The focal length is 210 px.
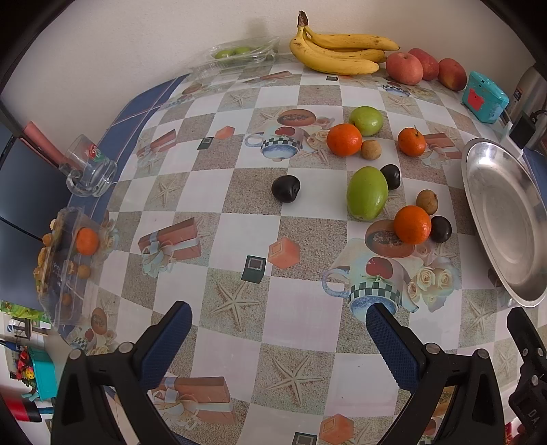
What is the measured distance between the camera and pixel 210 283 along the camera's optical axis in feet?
0.657

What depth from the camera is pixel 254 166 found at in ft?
0.784

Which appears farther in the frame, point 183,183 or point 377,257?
point 183,183

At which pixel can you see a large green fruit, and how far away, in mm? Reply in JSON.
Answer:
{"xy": [368, 192], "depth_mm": 166}

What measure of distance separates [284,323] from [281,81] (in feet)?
1.223

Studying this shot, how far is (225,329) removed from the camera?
183mm

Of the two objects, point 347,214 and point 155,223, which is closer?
point 347,214

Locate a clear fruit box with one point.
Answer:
(68, 264)

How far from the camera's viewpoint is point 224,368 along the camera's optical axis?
0.553 feet

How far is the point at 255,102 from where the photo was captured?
28.2 cm

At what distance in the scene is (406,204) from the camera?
191 mm

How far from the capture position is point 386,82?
0.853ft

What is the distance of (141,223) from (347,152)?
0.277 metres

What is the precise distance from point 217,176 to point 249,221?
81 mm

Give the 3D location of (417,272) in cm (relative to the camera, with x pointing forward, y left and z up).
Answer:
(16.6, -13.3, -3.0)

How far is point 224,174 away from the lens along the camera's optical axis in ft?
0.799

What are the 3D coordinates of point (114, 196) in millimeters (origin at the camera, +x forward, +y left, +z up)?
(284, 288, 79)

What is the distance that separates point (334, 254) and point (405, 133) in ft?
0.551

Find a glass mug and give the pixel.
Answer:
[90,164]

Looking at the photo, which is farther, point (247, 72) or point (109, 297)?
point (247, 72)
